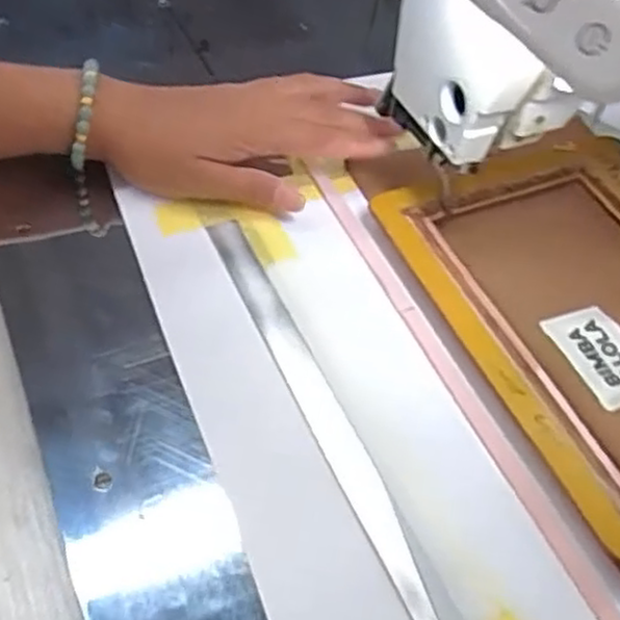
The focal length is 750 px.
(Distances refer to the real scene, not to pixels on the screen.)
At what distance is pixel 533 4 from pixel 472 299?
0.578ft

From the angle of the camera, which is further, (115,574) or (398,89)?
(398,89)

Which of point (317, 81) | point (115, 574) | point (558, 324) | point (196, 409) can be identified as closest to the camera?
point (115, 574)

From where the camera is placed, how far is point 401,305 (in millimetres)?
407

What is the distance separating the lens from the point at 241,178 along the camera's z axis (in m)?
0.427

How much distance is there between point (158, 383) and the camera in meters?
0.363

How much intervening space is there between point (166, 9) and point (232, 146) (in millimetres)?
216

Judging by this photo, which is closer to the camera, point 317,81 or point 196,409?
point 196,409

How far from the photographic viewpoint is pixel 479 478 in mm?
349

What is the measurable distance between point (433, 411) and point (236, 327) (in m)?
0.108

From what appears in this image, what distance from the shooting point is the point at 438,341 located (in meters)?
0.389

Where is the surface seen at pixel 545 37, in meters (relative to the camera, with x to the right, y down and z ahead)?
(0.076, -0.088, 0.244)

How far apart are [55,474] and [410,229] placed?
0.228m

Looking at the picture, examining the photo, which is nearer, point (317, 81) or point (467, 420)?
point (467, 420)

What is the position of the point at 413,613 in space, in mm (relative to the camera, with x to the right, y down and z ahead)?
(42, 123, 309)

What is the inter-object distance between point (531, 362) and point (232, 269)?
0.540 ft

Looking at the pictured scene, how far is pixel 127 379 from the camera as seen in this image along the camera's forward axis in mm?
361

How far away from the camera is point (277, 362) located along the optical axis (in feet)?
1.241

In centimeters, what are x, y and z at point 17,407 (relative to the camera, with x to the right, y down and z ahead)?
(-14.1, 4.6, 35.6)

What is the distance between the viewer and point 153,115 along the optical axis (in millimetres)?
423

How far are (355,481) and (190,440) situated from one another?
78 mm

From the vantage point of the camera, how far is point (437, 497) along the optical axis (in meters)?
0.341

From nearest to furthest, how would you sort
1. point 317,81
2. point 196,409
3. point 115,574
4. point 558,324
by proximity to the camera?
point 115,574, point 196,409, point 558,324, point 317,81
